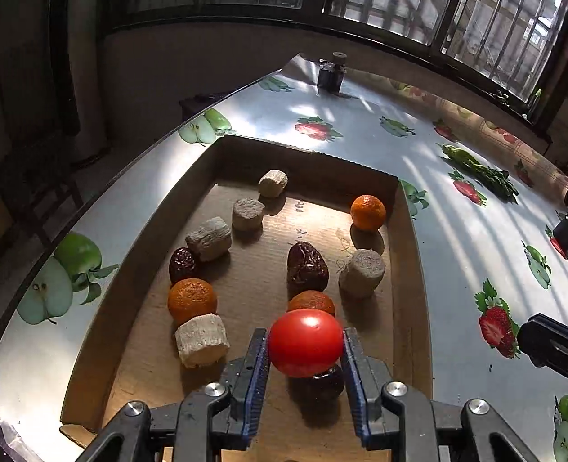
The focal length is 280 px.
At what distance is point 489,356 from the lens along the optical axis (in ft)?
0.603

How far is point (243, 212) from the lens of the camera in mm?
234

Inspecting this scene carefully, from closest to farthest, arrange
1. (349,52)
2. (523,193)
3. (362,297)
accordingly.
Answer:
1. (362,297)
2. (523,193)
3. (349,52)

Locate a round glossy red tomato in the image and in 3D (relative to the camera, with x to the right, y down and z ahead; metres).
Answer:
[306,343], at (0.008, 0.044, 0.103)

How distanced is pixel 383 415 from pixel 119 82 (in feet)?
6.587

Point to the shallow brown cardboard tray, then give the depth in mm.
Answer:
[410, 284], 199 mm

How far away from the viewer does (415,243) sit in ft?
0.705

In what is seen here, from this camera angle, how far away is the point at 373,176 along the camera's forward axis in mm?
285

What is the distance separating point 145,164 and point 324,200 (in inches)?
7.60

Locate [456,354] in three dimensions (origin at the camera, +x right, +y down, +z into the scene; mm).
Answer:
(147, 102, 184)

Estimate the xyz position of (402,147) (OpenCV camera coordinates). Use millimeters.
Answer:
(198, -148, 430)

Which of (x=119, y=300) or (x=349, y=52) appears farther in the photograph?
(x=349, y=52)

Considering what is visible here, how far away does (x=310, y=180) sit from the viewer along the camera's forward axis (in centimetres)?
29.9

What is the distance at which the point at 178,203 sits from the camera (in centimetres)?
22.8

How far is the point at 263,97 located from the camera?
467 mm

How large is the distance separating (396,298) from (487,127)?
636mm

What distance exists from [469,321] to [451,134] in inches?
21.01

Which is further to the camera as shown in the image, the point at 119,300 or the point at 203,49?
the point at 203,49

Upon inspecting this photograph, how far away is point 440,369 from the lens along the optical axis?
0.174m
